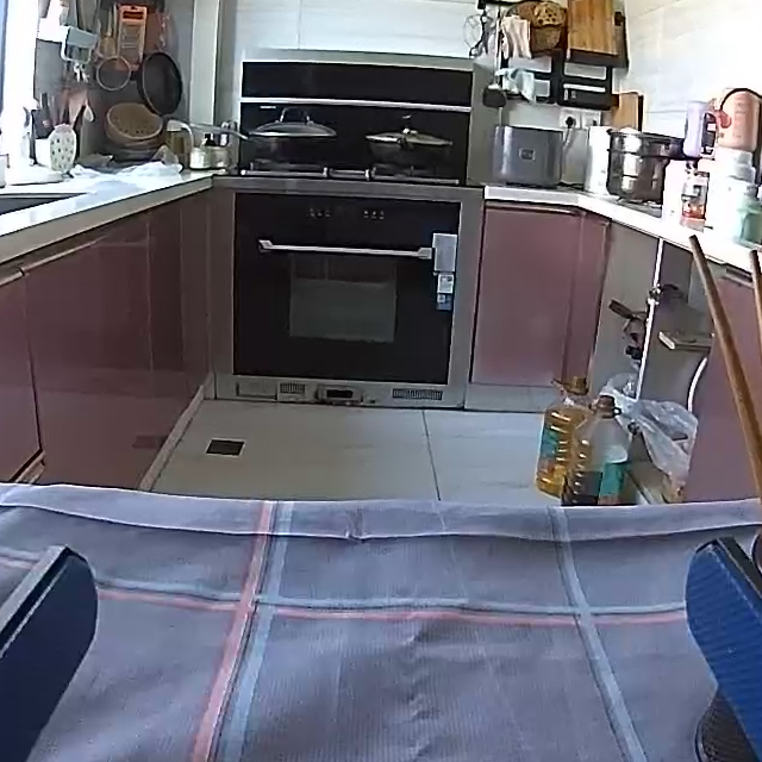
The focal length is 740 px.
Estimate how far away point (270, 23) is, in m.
2.654
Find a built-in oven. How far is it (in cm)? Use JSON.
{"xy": [354, 283], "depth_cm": 240.7}
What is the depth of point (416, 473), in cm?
206.2
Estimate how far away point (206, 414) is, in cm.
236.3
